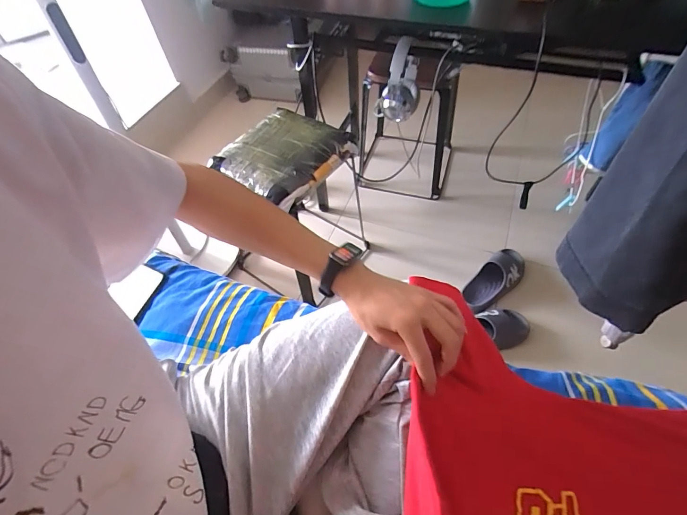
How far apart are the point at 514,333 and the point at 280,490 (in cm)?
86.8

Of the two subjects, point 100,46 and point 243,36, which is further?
point 243,36

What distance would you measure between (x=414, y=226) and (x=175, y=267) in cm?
90.2

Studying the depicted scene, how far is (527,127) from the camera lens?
4.789 feet

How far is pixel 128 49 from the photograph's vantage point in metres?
1.489

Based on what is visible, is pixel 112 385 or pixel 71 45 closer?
pixel 112 385

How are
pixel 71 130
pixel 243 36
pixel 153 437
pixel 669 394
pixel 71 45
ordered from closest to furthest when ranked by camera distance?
pixel 71 130, pixel 153 437, pixel 669 394, pixel 71 45, pixel 243 36

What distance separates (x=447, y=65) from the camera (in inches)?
34.64

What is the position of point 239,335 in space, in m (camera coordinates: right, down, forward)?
(-0.160, 0.120, 0.568)

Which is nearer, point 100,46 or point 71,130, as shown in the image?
point 71,130

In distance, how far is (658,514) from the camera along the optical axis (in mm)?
428

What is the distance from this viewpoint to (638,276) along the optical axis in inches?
8.41

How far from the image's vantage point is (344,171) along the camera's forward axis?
145.2cm

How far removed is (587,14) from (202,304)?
0.870 m

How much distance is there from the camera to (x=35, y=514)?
24.4cm

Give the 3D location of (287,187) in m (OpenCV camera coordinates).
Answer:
(-0.129, -0.161, 0.851)

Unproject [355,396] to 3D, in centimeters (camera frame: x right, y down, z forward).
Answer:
(1.4, 16.1, 42.7)

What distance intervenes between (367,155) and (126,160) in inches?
51.57

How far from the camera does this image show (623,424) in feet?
1.498

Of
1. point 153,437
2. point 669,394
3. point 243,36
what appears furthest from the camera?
point 243,36

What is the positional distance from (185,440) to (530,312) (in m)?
1.062

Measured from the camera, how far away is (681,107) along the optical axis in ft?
0.584

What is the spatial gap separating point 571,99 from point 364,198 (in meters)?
0.827
